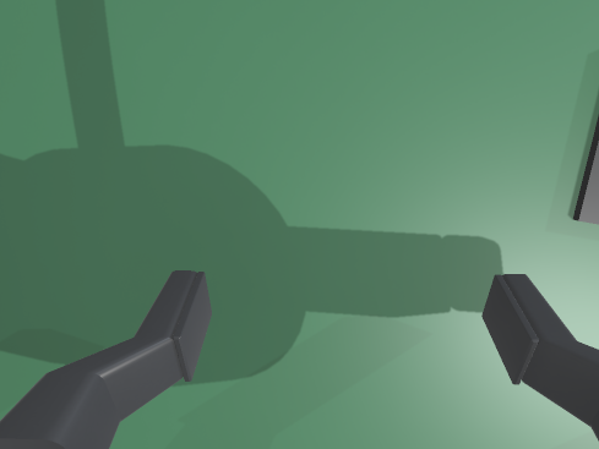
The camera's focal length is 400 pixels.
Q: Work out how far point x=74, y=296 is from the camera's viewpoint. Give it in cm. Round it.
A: ~16cm.
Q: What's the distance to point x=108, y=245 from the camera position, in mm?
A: ~150mm.
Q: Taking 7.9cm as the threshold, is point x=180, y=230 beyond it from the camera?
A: Yes.
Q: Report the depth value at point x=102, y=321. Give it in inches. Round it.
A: ~6in.
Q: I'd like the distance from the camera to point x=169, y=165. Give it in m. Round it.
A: ~0.14m.
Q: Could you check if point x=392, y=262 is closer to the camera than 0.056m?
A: No.
